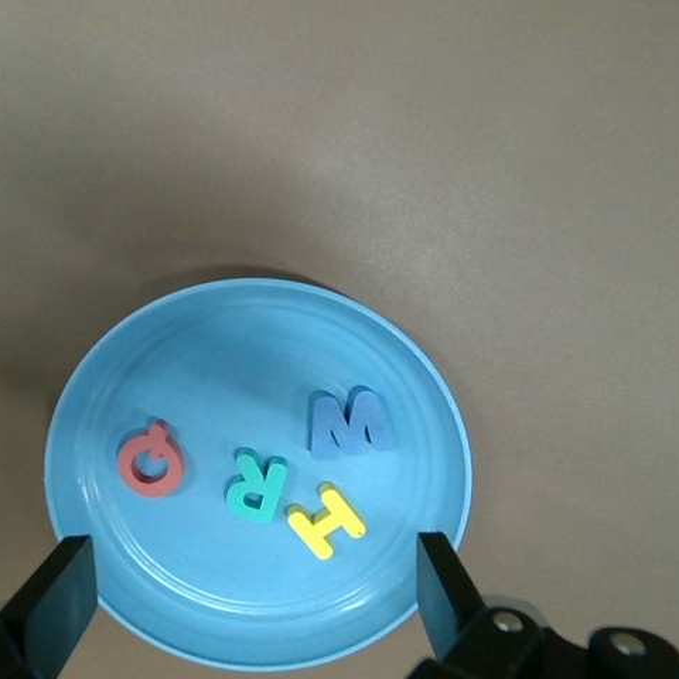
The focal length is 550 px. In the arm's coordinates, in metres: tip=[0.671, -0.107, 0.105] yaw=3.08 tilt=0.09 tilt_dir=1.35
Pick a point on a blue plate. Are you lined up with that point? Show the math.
Blue plate: pixel (108, 565)
Where the gripper would land: (271, 423)
Gap right in the picture: about -0.082 m
Gap up in the picture: about -0.070 m
Picture right, in the arm's axes = (cos(yaw), sin(yaw)) = (cos(3.08), sin(3.08)) = (-0.998, 0.062)
Picture up, in the arm's axes = (-sin(yaw), cos(yaw)) = (-0.062, -0.998)
Move = gap right * picture right + gap up * picture up = -0.082 * (-0.998, 0.062) + (-0.070) * (-0.062, -0.998) = (0.086, 0.065) m
Target = tip + move = (0.671, -0.107) + (0.086, 0.065) = (0.757, -0.042) m
Distance to move = sqrt(0.086^2 + 0.065^2) = 0.108 m
Lined up (within 0.02 m)? 0.108 >= 0.02, so no
